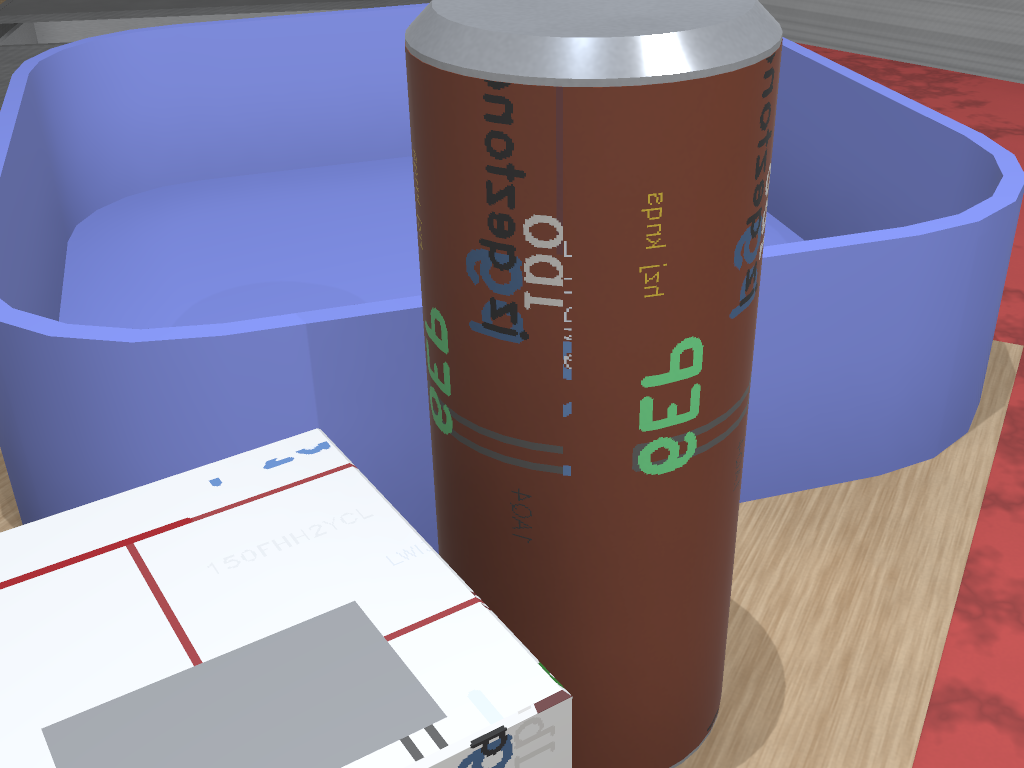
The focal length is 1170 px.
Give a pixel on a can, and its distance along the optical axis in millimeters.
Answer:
(595,334), 160 millimeters

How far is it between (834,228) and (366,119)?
0.204 metres

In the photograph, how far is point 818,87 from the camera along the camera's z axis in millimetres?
390

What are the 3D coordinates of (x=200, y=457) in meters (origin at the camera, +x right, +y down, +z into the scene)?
(-0.064, 0.015, 0.239)

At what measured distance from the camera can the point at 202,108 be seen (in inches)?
18.49

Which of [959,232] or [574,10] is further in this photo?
[959,232]

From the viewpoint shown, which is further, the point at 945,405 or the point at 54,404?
the point at 945,405

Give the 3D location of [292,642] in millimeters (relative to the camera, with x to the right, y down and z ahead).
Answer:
(-26, 31, 138)

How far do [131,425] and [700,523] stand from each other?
0.119 metres

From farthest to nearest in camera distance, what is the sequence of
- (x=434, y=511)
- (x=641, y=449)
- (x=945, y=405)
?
(x=945, y=405)
(x=434, y=511)
(x=641, y=449)

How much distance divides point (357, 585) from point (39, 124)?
0.316m

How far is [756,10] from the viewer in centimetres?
15.7

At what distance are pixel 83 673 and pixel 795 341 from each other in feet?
0.588

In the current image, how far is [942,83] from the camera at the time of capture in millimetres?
595

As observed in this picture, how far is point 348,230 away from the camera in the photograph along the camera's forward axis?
433 millimetres

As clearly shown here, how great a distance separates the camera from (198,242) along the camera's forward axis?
42.6cm

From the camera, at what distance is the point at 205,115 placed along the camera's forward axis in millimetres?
471

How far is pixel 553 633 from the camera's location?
0.188m
